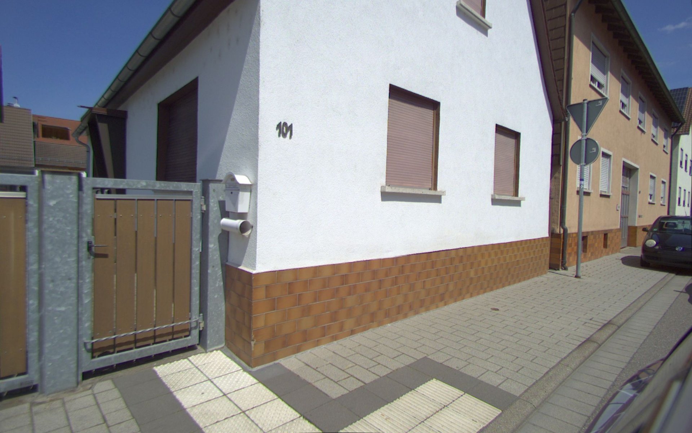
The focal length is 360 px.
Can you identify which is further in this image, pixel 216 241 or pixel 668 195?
pixel 668 195

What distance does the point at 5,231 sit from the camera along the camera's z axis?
99.2 inches

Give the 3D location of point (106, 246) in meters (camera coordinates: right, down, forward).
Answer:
(-1.96, 0.27, 2.98)

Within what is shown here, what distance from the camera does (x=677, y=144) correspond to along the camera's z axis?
24.9 meters

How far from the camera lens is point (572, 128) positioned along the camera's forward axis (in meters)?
9.09

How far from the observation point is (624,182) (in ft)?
43.0

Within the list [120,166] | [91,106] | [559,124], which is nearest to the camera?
[91,106]

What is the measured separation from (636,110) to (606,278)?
33.4 feet

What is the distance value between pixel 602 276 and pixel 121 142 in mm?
10675

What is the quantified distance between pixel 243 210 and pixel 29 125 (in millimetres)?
50929

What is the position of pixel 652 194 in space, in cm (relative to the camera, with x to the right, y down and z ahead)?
(1488, -83, 1713)

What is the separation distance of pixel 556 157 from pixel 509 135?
2.93 meters

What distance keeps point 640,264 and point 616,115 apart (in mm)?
5119

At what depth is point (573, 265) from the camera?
9.23 m

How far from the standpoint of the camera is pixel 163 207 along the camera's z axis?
10.7 feet

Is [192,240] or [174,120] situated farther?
[174,120]

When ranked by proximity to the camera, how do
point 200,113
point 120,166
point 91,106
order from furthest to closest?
point 120,166 → point 91,106 → point 200,113

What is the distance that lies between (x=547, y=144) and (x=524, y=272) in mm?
2799

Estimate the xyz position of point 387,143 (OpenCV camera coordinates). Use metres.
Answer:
(0.57, -0.83, 4.47)

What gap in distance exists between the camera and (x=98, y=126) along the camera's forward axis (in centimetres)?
695

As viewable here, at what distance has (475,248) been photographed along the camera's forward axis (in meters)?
5.77

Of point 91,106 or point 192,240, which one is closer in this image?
point 192,240

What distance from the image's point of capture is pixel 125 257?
121 inches
